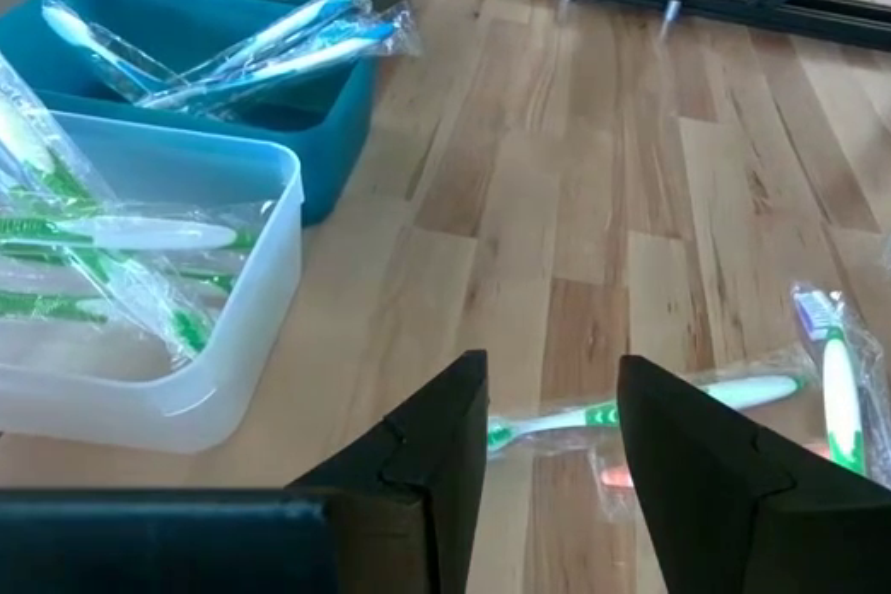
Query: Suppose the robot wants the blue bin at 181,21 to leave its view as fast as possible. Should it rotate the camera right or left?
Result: right
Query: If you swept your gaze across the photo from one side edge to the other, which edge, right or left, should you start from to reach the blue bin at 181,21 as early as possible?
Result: left
